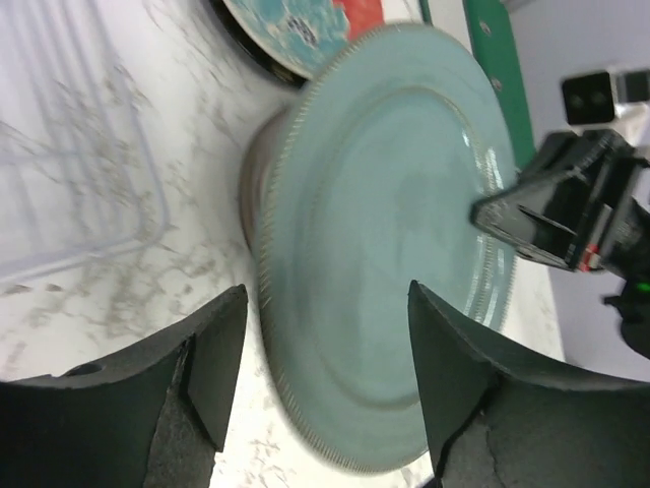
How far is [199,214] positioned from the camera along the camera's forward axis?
34.1cm

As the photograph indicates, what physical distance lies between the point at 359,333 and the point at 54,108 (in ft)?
0.899

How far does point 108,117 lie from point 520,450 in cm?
34.3

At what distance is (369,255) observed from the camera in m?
0.190

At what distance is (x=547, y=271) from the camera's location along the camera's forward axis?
0.772 metres

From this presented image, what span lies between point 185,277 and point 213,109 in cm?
15.4

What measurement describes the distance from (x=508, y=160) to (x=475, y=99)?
0.183ft

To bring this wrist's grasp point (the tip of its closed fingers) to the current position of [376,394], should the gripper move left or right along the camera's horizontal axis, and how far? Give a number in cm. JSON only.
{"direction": "right", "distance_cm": 2.4}

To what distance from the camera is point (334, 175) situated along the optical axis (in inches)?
6.37

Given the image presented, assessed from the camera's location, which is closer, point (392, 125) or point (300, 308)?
point (300, 308)

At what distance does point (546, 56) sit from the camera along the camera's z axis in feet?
2.401

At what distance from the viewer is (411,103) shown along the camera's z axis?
7.65 inches

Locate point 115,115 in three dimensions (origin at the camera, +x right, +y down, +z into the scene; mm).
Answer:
(-169, -102, 309)

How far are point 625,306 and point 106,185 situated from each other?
423mm

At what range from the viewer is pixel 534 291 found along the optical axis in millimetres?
688

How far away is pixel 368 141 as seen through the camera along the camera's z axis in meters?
0.178

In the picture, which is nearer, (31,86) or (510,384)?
(510,384)

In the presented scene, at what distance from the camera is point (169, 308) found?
1.040ft

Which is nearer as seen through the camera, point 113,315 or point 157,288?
point 113,315

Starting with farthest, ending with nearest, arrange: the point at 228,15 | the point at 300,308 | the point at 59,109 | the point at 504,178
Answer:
the point at 228,15 > the point at 59,109 > the point at 504,178 > the point at 300,308

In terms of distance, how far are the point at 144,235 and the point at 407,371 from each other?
0.741 feet

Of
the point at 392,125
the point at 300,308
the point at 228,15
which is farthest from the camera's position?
the point at 228,15

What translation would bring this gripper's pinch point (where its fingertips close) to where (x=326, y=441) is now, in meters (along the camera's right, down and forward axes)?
(0.000, 0.061, 0.010)

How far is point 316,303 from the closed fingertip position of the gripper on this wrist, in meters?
0.012

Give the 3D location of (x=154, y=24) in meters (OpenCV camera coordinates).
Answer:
(-0.151, -0.188, 0.336)

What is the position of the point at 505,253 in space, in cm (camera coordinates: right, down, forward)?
(12.1, 0.6, 27.4)

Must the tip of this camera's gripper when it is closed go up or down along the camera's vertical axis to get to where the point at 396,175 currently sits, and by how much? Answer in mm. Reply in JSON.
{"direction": "up", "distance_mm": 54}
